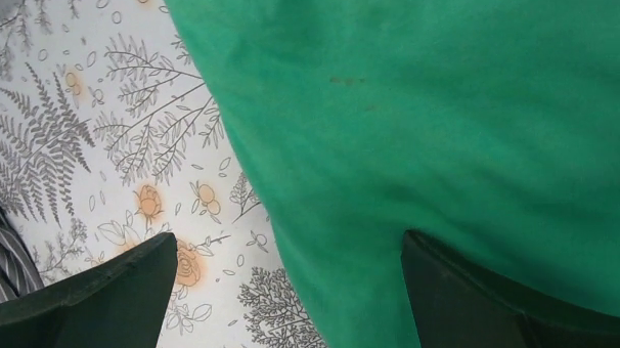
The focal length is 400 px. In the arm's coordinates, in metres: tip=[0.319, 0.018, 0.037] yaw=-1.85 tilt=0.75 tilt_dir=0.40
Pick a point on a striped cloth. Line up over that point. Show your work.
Striped cloth: at (0, 267)
Going straight down, the gripper lands at: (306, 228)
Error right in the image: about -0.270 m
Error up in the image: about -0.092 m
Image right, in the arm's axes = (cos(yaw), sin(yaw)) = (cos(-1.85), sin(-1.85)) = (-0.276, -0.961)
Image up, in the arm's axes = (-sin(yaw), cos(yaw)) = (0.961, -0.276)
Move = error right * image right + error up * image up = -0.270 * (-0.276, -0.961) + (-0.092) * (0.961, -0.276) = (-0.014, 0.285) m
New position = tip + move = (0.319, 0.018) + (-0.014, 0.285) = (0.305, 0.303) m
Distance to move = sqrt((-0.014)^2 + 0.285^2) = 0.285 m
Lined up already (within 0.02 m)? 0.285 >= 0.02, so no
